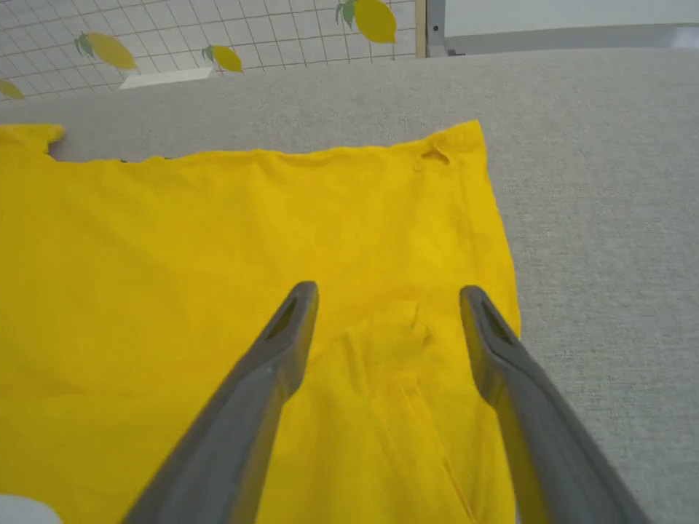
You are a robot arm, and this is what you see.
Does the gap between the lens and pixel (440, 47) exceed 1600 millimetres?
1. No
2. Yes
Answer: 1. No
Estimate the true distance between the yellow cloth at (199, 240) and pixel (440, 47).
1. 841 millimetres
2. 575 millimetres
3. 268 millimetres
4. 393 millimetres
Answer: 1. 841 millimetres
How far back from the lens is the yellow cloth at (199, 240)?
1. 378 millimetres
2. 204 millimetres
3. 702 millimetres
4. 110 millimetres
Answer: 2. 204 millimetres
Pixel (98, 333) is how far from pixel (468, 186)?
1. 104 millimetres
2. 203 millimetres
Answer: 2. 203 millimetres
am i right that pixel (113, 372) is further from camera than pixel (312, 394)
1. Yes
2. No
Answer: 1. Yes
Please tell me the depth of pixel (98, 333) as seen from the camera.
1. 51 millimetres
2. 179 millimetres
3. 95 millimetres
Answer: 2. 179 millimetres
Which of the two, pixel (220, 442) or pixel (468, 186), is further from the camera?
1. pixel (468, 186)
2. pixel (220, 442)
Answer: 1. pixel (468, 186)
